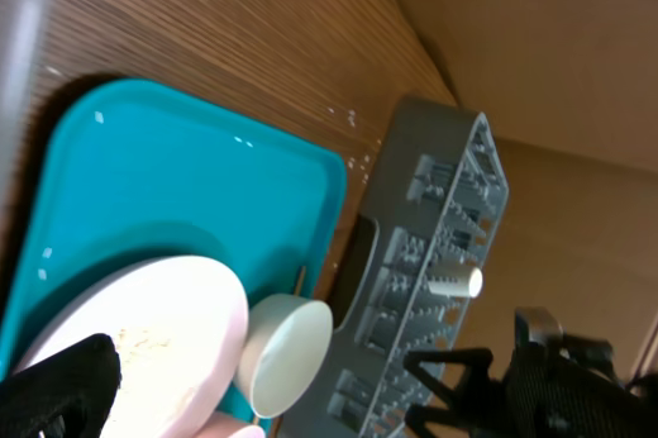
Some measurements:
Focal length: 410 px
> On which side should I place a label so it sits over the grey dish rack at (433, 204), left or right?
right
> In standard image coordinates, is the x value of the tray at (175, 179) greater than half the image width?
no
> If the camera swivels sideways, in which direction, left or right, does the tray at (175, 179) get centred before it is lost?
left
